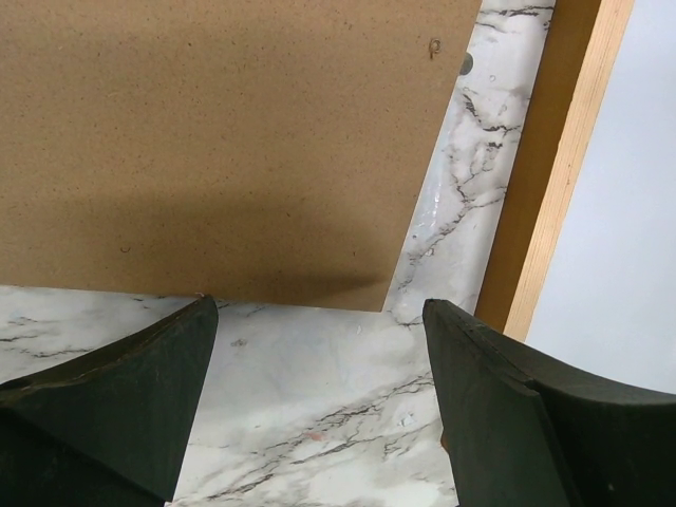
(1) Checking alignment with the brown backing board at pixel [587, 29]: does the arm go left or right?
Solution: right
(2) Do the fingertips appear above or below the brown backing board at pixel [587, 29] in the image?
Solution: below
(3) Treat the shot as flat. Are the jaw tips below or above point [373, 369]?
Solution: above
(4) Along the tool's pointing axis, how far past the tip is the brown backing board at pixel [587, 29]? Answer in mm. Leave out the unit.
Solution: 71
